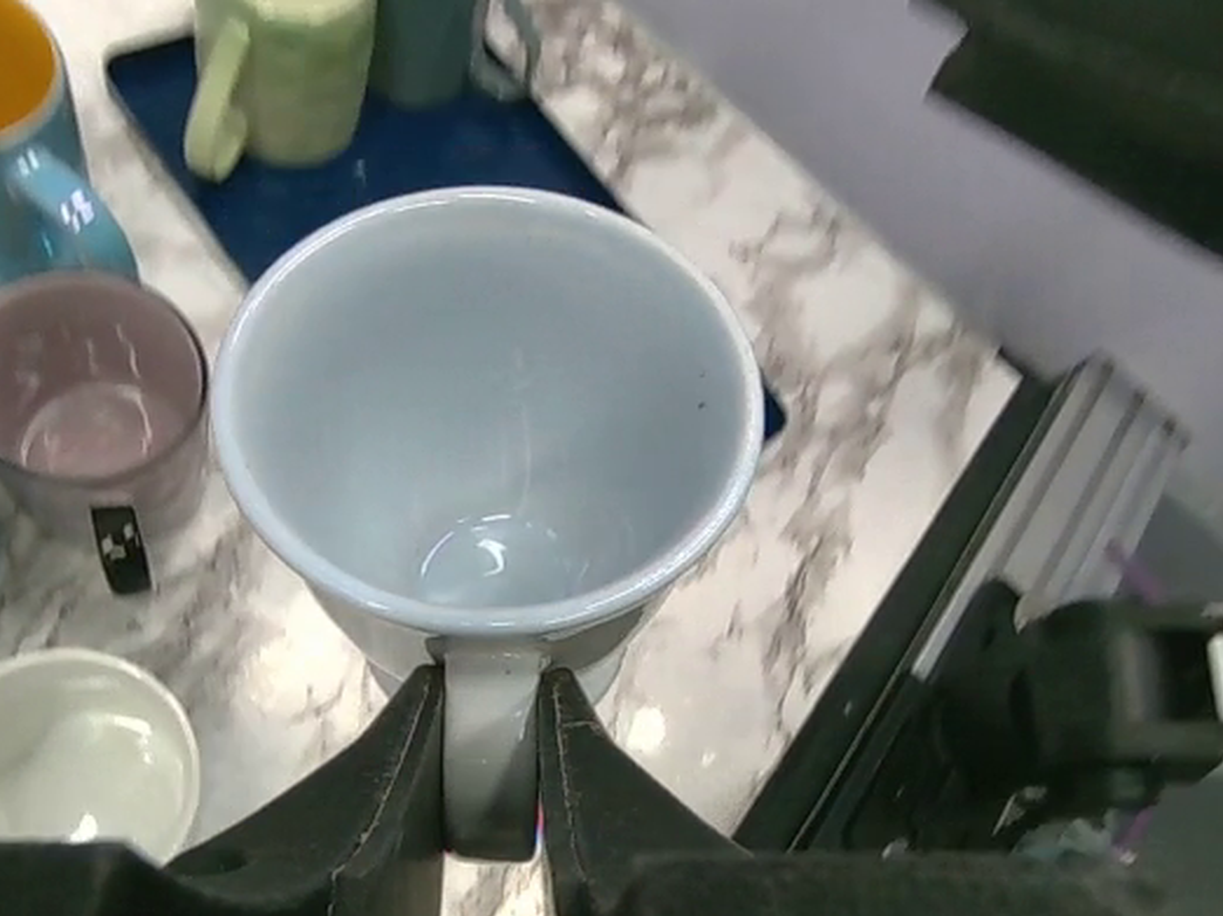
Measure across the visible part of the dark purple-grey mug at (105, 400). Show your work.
True span ~ 9.1 cm
Endpoints: (17, 497), (182, 317)
Apparent span = sqrt((182 - 17)**2 + (497 - 317)**2) = 244 px
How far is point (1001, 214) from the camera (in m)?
0.60
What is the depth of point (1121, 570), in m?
0.58
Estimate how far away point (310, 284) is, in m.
0.15
